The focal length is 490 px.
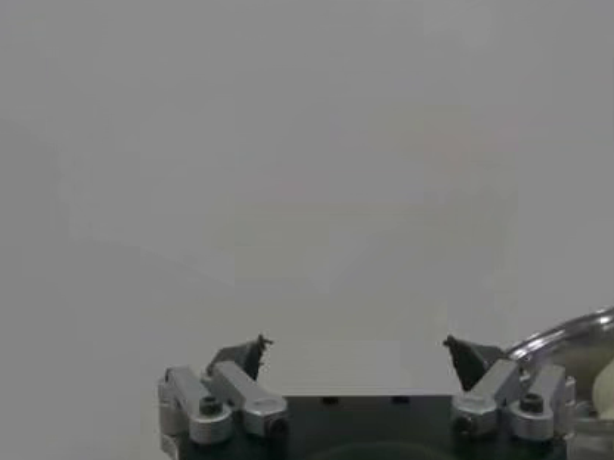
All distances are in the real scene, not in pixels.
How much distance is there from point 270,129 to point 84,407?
1.367 ft

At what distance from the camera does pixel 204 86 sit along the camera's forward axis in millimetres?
615

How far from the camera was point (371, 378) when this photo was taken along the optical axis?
23.76 inches

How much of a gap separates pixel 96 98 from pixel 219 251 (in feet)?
0.798

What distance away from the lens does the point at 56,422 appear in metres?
0.611

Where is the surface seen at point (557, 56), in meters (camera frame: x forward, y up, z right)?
(0.604, 0.222, 0.320)

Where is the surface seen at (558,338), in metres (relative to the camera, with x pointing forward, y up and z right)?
(0.433, -0.100, 0.232)

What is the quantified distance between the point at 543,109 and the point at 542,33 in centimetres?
9.9

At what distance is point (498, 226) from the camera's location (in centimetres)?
60.0

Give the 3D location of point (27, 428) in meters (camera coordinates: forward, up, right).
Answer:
(0.612, -0.246, -0.346)

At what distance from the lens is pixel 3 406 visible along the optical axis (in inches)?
24.08

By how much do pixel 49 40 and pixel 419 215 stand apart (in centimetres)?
50.9

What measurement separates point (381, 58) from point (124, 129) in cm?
33.3

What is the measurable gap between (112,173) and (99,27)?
0.598ft

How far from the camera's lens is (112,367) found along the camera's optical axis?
0.611 m

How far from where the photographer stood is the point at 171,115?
0.614 metres

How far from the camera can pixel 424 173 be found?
605 millimetres

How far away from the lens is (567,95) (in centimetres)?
60.2
